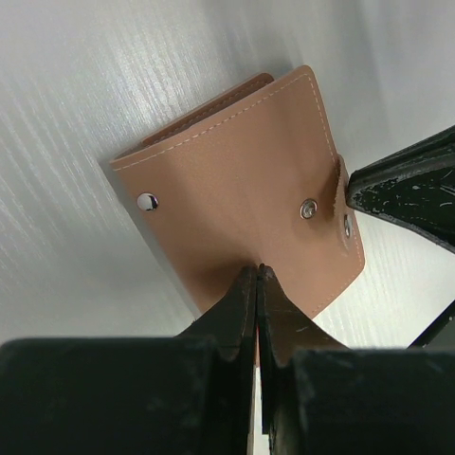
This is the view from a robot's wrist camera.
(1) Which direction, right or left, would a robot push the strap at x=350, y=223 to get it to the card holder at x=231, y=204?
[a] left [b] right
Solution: [a]
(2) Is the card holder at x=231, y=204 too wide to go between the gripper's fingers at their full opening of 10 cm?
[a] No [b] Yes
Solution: [a]
